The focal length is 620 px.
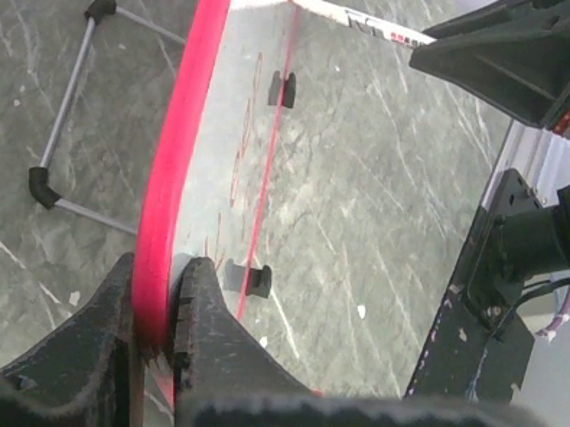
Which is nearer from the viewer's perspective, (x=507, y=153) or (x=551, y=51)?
(x=551, y=51)

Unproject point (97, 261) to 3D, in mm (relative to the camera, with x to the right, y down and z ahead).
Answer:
(-113, 29, 364)

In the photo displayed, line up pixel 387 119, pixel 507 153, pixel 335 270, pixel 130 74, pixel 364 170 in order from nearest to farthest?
1. pixel 130 74
2. pixel 335 270
3. pixel 364 170
4. pixel 387 119
5. pixel 507 153

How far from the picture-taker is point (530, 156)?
76.9 cm

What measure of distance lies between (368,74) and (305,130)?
0.397ft

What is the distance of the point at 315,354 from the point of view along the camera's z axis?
46.6cm

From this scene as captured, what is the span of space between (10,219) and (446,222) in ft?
1.38

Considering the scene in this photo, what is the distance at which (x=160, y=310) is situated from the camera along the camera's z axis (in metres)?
0.11

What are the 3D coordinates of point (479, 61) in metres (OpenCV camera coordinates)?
(0.104, -0.083, 0.354)

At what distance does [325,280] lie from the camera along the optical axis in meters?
0.49

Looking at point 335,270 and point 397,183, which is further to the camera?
point 397,183

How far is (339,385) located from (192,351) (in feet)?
1.33

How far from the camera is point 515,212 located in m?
0.70

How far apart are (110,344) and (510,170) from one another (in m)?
0.69

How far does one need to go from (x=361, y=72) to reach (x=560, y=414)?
394 mm

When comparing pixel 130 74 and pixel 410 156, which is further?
pixel 410 156

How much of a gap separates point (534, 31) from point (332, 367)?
268mm

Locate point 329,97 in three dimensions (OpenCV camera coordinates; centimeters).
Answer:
(3.7, -10.2, 55.4)

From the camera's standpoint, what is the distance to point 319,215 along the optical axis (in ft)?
1.66

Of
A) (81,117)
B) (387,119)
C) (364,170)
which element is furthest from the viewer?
(387,119)

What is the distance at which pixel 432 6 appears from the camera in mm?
723

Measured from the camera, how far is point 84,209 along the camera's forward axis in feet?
1.20

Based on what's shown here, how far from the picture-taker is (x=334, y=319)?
19.24 inches
